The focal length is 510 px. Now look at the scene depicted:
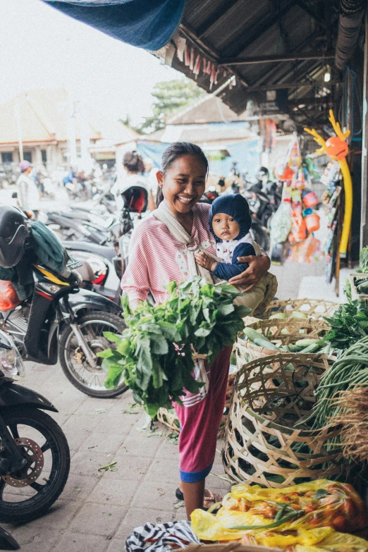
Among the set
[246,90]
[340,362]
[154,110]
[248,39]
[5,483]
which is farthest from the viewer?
[154,110]

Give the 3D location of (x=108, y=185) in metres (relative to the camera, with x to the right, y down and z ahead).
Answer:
(-2.44, -2.92, 16.25)

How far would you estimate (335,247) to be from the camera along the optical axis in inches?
247

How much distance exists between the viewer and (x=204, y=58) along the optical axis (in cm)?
580

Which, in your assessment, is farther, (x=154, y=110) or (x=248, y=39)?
(x=154, y=110)

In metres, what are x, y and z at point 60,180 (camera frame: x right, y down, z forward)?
(-7.67, -5.94, 31.33)

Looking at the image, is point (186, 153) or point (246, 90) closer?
point (186, 153)

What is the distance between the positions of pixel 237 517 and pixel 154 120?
169 feet

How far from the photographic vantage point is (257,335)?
327 cm

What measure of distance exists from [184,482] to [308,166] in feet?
17.5

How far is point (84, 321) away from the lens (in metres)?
4.23

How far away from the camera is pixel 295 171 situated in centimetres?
664

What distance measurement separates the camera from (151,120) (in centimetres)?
5075

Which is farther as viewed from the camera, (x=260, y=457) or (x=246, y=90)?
(x=246, y=90)

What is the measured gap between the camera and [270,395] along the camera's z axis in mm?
2873

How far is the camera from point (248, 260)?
2.28 meters

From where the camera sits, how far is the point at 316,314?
4.00 metres

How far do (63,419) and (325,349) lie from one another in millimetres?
2195

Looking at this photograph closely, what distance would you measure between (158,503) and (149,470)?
1.21 ft

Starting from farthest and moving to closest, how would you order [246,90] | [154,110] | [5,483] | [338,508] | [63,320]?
[154,110] > [246,90] > [63,320] > [5,483] > [338,508]

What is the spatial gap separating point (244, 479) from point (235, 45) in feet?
18.6

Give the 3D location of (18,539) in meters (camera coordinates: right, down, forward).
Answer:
(-0.85, 1.36, 2.61)

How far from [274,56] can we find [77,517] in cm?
580
